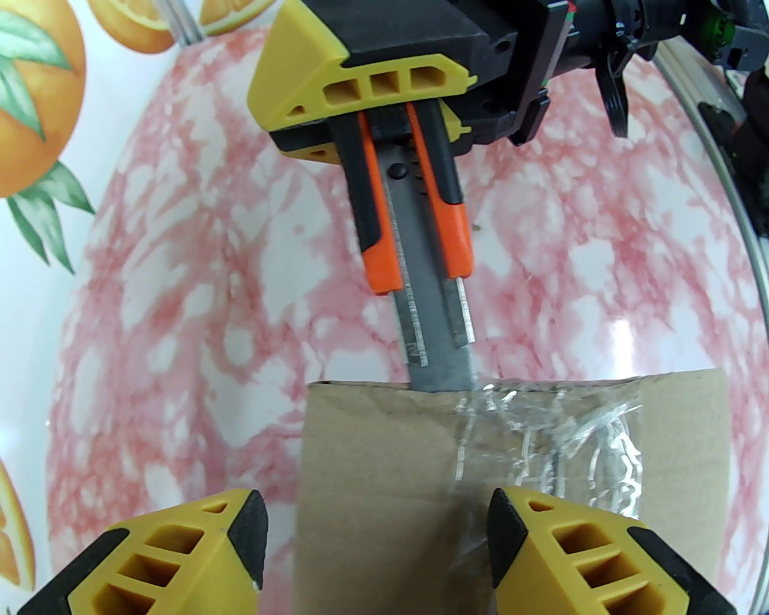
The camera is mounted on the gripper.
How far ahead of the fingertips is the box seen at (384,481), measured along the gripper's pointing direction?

1.1 centimetres.

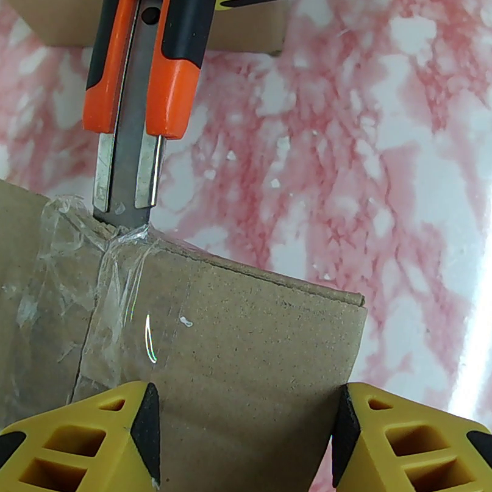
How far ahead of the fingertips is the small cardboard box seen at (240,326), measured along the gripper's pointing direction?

0.7 centimetres.

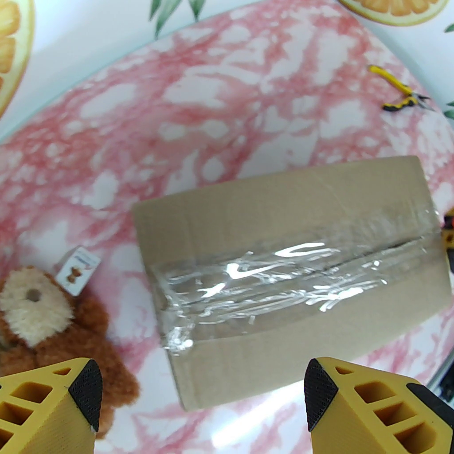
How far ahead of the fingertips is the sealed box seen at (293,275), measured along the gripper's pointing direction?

8.1 centimetres.

